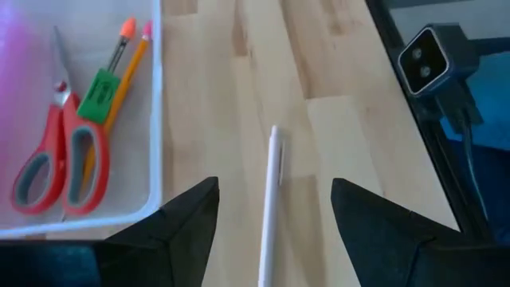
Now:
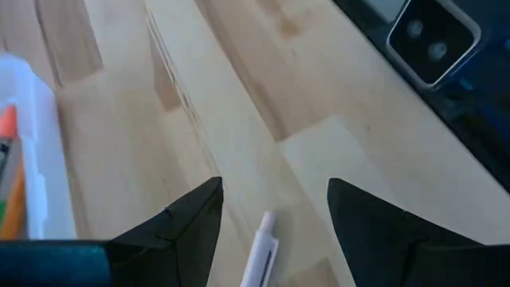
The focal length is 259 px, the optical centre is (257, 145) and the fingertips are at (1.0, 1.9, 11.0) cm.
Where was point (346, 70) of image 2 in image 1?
[365, 68]
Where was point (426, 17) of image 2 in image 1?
[426, 48]
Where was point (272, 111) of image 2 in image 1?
[308, 78]
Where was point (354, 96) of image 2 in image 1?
[364, 87]
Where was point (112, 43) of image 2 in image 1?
out of view
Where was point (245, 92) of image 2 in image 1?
[293, 61]
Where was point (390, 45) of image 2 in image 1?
[399, 60]
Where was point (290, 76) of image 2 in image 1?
[327, 61]
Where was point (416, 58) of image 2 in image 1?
[411, 73]
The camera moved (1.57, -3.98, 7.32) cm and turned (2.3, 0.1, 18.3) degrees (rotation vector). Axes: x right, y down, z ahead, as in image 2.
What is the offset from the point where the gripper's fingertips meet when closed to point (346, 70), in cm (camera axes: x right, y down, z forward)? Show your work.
Match in image 1: (365, 68)
Lens distortion: small
Without the rotation = (365, 68) rotated by (-2.3, -0.1, -18.3) degrees = (335, 50)
Shift in y = 50 − 70 = -20 px
Pixels from centre = 50 − 145 = -95 px
Depth = (focal length × move down − pixels from centre × move ahead) ÷ shift = (259 × (-3.98) − (-95) × 7.32) ÷ (-20) = (-1030.82 − (-695.4)) ÷ (-20) = -335.42 ÷ (-20) = 16.8 cm
Right of the camera = (x − centre x) × depth ÷ focal length = (346 − 257) × 16.8 ÷ 259 = 5.8 cm
Down from the camera = (y − centre y) × depth ÷ focal length = (70 − 145) × 16.8 ÷ 259 = -4.9 cm
From the fingertips = (right, down, depth) − fingertips = (5.8, -4.9, 16.8) − (1.0, 1.9, 11.0) = (4.8, -6.8, 5.8) cm
Between the fingers? no
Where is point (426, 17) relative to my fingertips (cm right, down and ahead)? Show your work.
Match in image 1: (426, 48)
Lens distortion: small
Without the rotation = (426, 48) rotated by (-2.3, -0.1, -18.3) degrees = (386, 13)
Shift in x = 386 − 426 = -40 px
Pixels from centre = 386 − 257 = 129 px
Depth = (focal length × move right − pixels from centre × move ahead) ÷ shift = (259 × 1.57 − 129 × 7.32) ÷ (-40) = (406.63 − 944.28) ÷ (-40) = -537.65 ÷ (-40) = 13.4 cm
Right of the camera ≈ 8.9 cm
Down from the camera ≈ -6.8 cm
From the fingertips = (right, down, depth) − fingertips = (8.9, -6.8, 13.4) − (1.0, 1.9, 11.0) = (7.9, -8.7, 2.4) cm
Between the fingers? no
